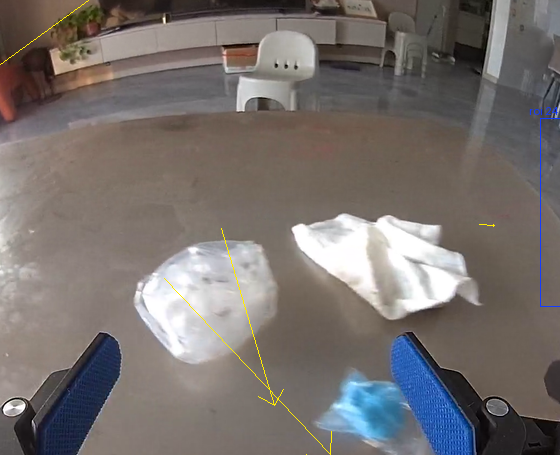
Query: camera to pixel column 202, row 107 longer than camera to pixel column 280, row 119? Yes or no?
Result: Yes.
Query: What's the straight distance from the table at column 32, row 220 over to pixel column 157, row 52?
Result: Around 2.395 metres.
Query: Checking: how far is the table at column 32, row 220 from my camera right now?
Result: Around 0.318 metres.
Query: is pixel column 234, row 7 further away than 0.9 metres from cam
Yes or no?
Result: Yes.
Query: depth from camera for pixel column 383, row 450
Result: Around 0.160 metres.
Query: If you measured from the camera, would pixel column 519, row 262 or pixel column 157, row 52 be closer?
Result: Pixel column 519, row 262.
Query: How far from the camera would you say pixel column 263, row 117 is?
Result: Around 0.527 metres.
